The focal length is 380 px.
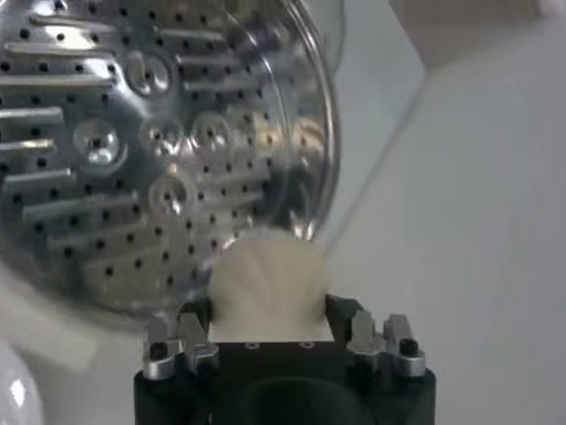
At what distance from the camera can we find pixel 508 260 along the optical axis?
45.0cm

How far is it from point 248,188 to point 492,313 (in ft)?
0.958

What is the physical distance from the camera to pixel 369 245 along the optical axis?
59.3 centimetres

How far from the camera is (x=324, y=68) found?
13.61 inches

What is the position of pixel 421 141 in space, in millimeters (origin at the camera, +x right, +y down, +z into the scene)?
(243, -125, 698)

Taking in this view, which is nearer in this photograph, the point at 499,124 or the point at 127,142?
the point at 127,142

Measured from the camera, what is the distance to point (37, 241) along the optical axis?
0.878 feet

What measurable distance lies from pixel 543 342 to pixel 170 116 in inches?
16.17

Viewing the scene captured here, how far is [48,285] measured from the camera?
235 mm

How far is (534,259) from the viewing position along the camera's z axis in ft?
1.426

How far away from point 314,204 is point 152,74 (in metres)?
0.178

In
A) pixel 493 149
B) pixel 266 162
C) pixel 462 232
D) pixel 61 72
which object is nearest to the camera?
pixel 61 72

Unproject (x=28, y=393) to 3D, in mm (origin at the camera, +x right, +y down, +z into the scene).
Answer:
(-257, 182, 362)

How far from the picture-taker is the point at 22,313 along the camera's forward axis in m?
0.219

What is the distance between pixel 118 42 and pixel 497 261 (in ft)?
1.488

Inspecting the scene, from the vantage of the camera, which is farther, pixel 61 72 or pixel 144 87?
pixel 144 87

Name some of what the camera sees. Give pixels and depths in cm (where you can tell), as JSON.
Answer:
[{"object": "held bun", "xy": [268, 289]}, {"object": "perforated tray", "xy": [129, 144], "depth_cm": 31.0}]

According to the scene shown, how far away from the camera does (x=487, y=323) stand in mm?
417
